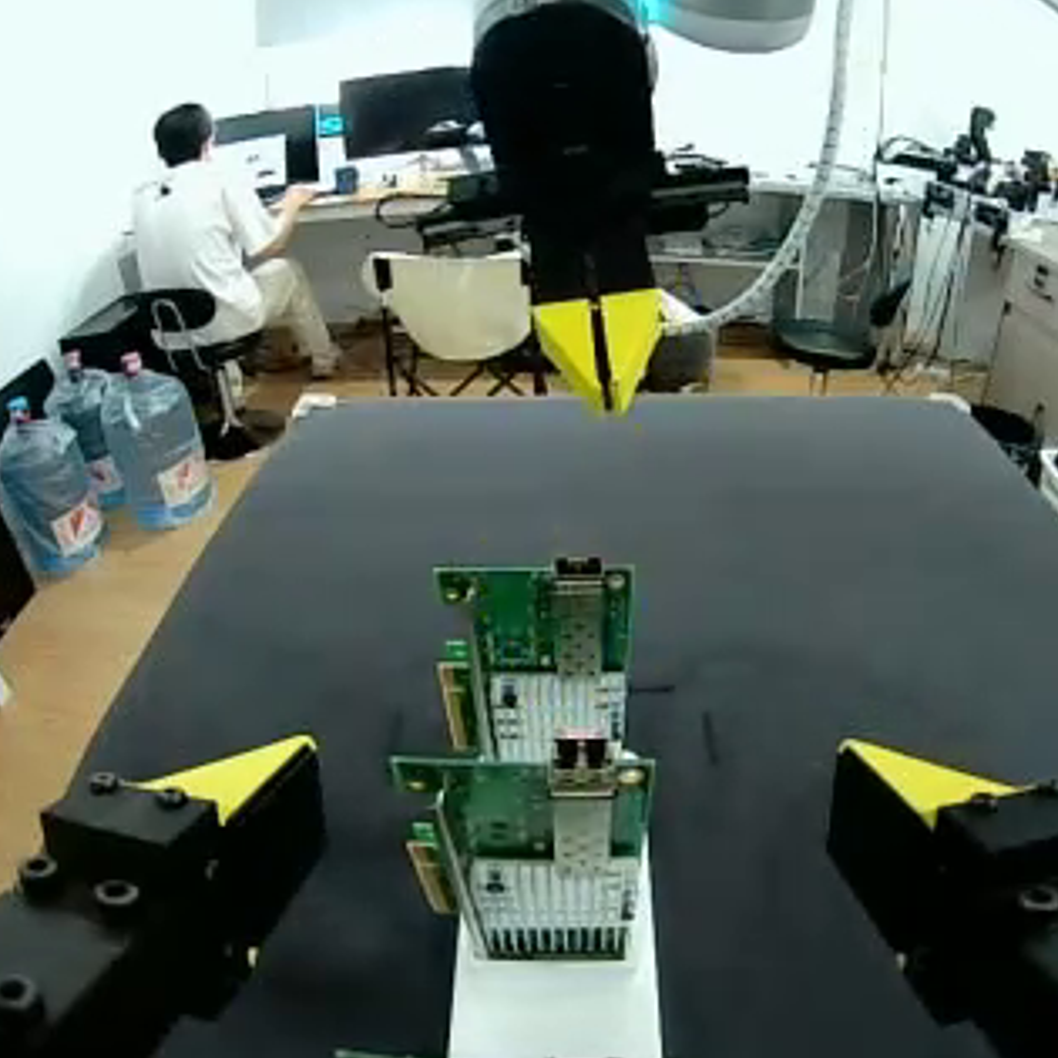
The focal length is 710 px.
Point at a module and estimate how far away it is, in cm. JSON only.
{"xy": [535, 676], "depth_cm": 24.7}
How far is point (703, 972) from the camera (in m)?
0.236
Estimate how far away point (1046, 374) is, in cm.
165.2
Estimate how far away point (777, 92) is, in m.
2.511
